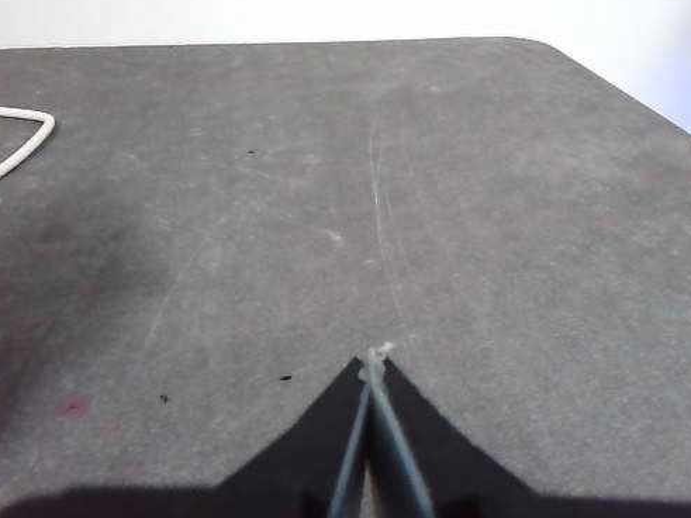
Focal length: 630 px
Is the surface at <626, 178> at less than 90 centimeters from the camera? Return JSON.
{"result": true}
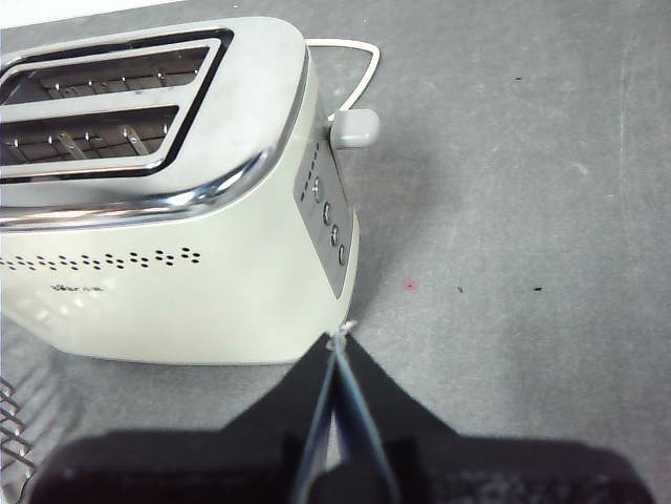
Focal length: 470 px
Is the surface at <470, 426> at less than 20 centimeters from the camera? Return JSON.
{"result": false}
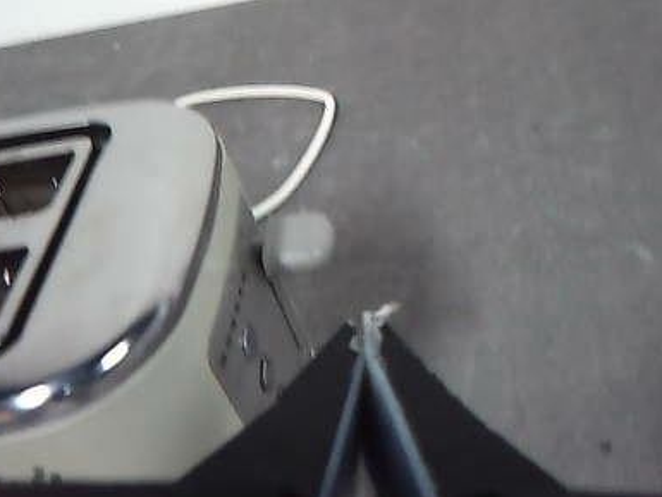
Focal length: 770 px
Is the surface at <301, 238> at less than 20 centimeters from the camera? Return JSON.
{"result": false}
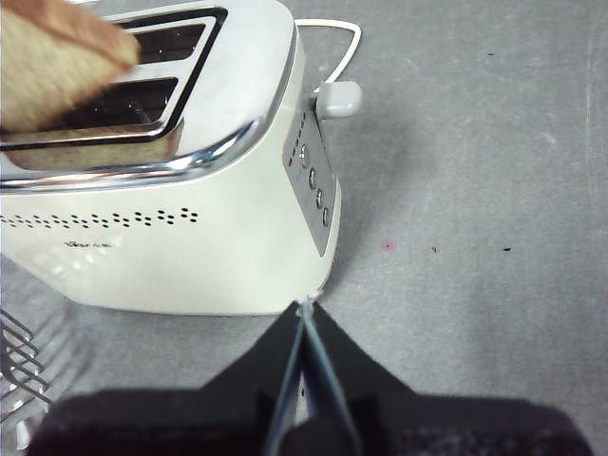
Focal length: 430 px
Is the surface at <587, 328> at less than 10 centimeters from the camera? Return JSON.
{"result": false}
